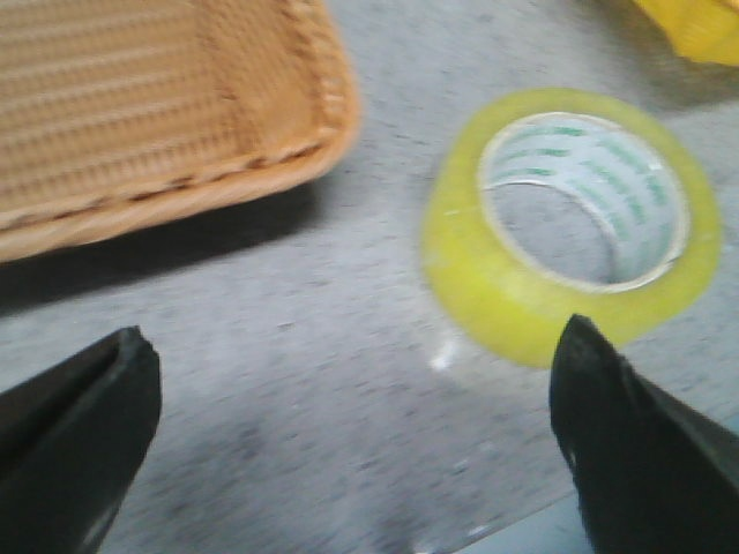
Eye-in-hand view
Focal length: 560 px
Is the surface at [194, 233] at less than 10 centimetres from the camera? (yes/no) No.
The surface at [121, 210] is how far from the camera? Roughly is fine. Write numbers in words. Seventeen centimetres.
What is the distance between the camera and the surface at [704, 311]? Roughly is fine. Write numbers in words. Twenty-six centimetres.
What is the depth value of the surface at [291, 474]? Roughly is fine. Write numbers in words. Twenty centimetres.
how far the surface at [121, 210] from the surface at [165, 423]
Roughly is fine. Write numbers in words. Eight centimetres.
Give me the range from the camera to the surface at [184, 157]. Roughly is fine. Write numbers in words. Twenty-five centimetres.
